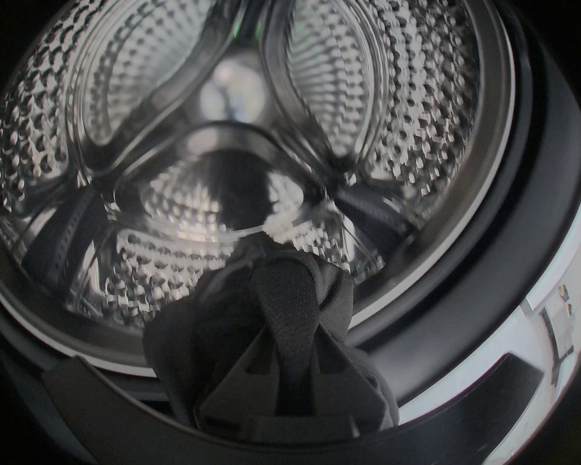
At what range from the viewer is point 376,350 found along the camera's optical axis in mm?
93

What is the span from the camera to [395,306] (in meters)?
0.105

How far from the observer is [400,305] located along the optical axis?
0.340 feet

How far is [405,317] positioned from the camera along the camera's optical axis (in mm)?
97

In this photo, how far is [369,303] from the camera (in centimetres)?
11.7

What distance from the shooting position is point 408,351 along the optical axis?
8.2 cm

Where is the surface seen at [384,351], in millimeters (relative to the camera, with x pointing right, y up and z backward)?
(72, -91, -91)

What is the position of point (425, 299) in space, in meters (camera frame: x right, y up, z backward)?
(0.108, -0.054, -0.095)

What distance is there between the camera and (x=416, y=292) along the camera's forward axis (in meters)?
0.102

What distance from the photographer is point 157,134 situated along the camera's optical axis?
0.140 m

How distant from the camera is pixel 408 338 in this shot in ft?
0.288
